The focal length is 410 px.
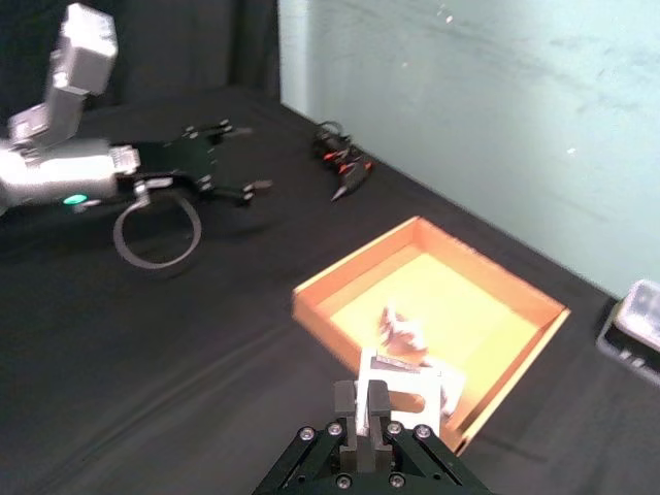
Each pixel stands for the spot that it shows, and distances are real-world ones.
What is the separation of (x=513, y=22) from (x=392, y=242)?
0.51m

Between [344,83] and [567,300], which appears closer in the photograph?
[567,300]

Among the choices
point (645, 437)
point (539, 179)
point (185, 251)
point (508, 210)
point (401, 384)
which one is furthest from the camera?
point (508, 210)

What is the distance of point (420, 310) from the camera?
0.44 meters

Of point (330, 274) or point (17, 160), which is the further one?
point (330, 274)

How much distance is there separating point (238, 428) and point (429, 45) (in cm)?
81.4

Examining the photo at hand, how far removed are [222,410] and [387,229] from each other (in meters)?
0.31

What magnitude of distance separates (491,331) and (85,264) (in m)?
0.45

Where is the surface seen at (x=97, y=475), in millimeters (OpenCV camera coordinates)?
(-168, 166, 292)

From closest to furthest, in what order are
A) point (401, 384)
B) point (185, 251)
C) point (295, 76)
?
point (401, 384)
point (185, 251)
point (295, 76)

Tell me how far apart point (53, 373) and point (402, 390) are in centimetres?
32.6

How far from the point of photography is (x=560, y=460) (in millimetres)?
337

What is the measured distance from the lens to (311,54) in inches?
43.59

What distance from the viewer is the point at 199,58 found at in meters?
0.83

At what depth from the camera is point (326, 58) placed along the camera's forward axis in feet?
3.52

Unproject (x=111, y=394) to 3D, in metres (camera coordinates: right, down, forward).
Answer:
(-0.182, 0.123, 0.338)

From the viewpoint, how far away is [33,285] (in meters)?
0.41

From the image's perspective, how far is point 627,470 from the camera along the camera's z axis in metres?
0.34

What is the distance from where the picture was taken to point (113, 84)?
2.581ft

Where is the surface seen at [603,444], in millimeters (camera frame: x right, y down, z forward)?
(240, 172, 351)

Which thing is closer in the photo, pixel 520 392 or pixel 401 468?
pixel 401 468

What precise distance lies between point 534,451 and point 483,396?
5.7 centimetres

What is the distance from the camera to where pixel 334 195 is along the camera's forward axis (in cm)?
59.6
